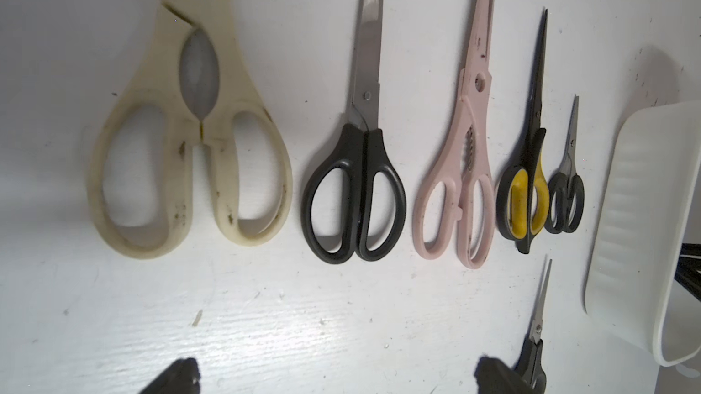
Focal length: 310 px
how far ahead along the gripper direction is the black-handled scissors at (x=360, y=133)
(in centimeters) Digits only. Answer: 10.6
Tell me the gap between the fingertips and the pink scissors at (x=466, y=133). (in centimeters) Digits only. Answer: 17.7
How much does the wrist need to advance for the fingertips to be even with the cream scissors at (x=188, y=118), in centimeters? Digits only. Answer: 6.7
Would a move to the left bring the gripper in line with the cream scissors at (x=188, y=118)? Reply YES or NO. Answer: YES
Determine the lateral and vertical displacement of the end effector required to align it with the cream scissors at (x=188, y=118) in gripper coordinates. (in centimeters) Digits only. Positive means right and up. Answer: (-6.3, 5.7)
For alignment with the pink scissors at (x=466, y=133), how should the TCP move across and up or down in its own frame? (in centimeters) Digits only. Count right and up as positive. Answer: (9.0, 2.8)
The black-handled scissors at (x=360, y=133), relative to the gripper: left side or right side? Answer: right
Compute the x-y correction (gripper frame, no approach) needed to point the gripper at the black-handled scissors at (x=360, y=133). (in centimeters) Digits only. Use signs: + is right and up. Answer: (1.2, 4.1)
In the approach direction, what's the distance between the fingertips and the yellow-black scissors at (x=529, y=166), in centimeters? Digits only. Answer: 16.6
